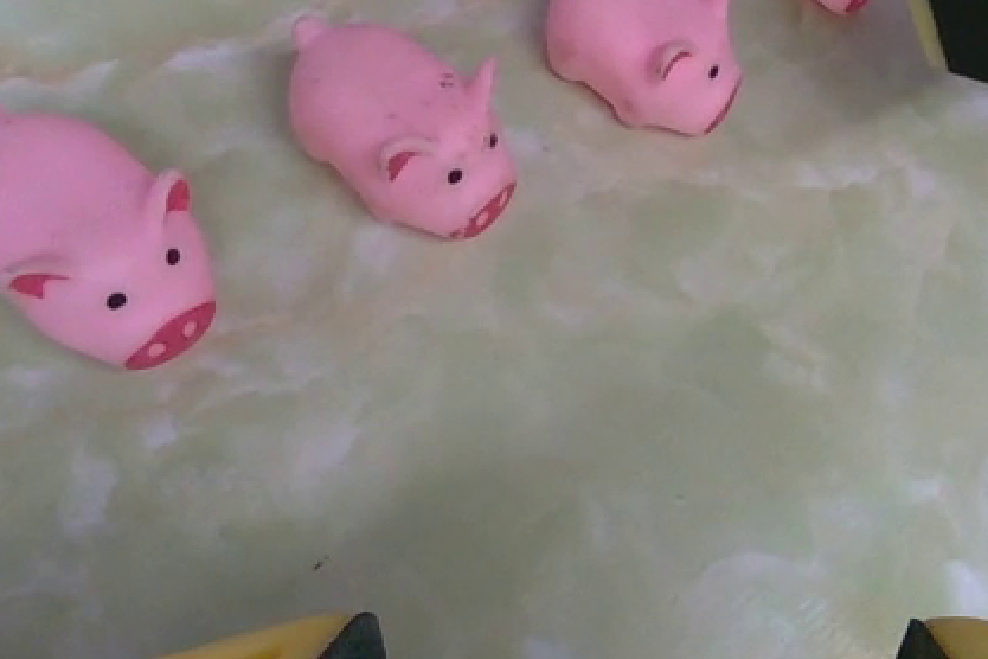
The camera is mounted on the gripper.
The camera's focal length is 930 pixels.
Query: Drawing a vertical line through the magenta toy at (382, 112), how many of the pig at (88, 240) and the magenta toy lie strictly to its left in the picture: none or one?
Result: One.
Query: If this photo were flipped top-to-bottom, on which side would the pig appear, right or left?
Result: Left.
